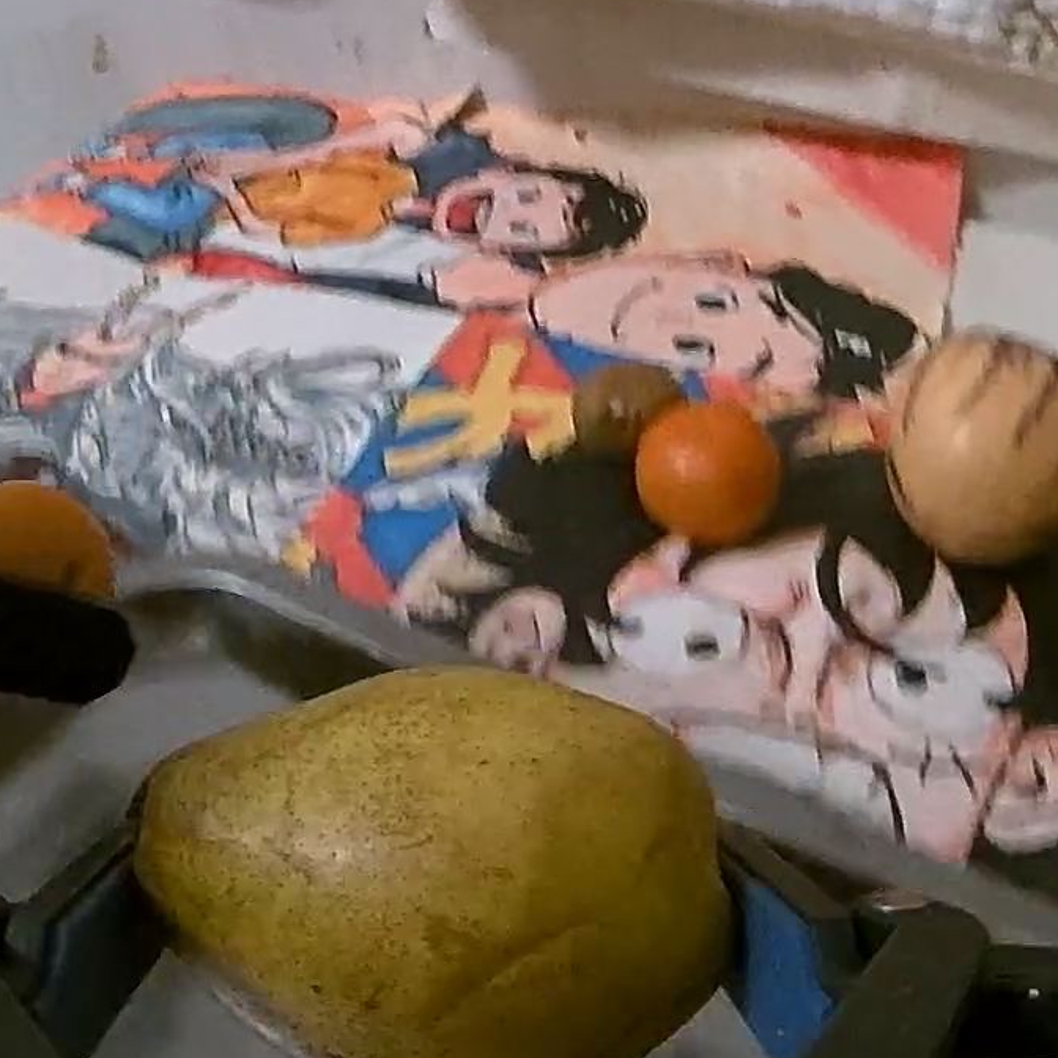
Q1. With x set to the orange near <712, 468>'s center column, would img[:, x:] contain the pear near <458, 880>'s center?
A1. No.

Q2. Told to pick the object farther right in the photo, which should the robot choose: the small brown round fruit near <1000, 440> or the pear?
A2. The small brown round fruit.

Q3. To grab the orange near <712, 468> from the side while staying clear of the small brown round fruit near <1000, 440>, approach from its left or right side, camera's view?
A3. Left.

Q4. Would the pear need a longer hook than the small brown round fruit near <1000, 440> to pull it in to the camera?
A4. No.

